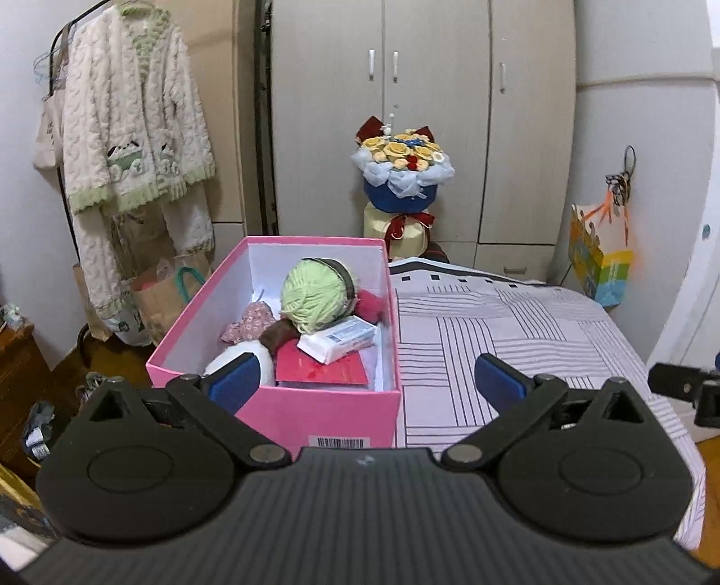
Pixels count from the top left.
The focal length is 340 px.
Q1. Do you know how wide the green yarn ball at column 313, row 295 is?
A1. 7.1 centimetres

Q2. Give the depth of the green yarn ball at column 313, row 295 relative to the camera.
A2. 34.4 centimetres

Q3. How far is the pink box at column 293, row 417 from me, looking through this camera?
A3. 23.2 centimetres

